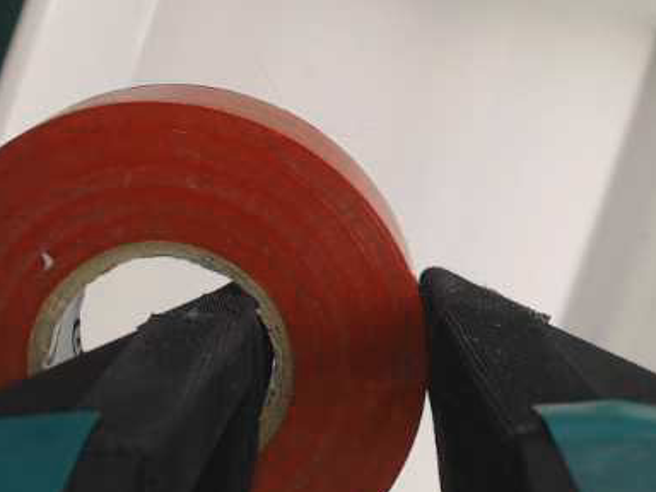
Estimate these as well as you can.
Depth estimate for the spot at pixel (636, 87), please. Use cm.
36.3 centimeters
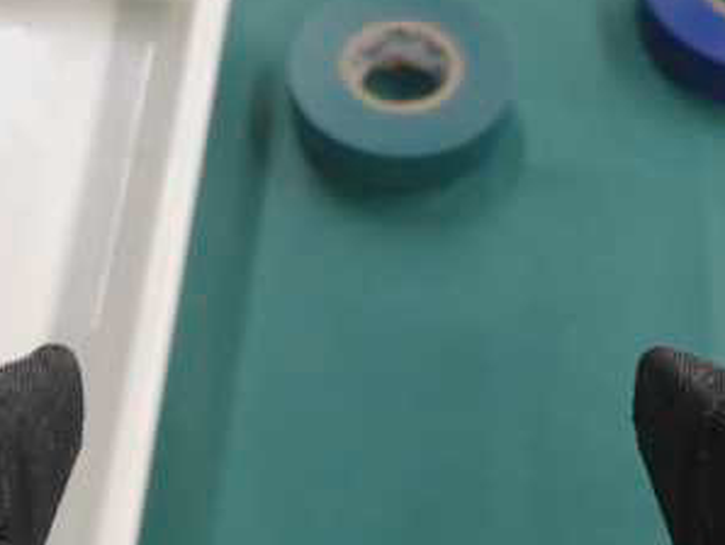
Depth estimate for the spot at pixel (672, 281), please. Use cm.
46.8 centimeters
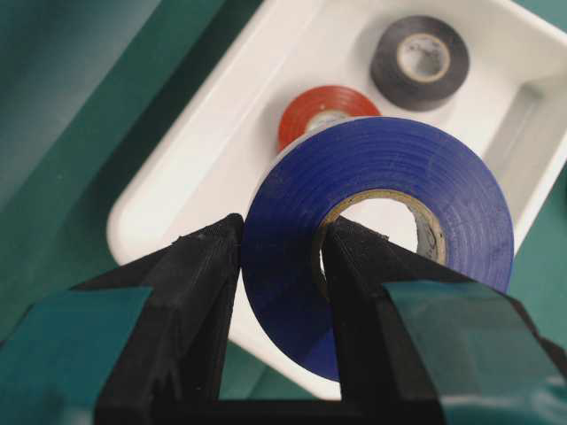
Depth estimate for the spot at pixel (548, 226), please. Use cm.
39.8 centimeters
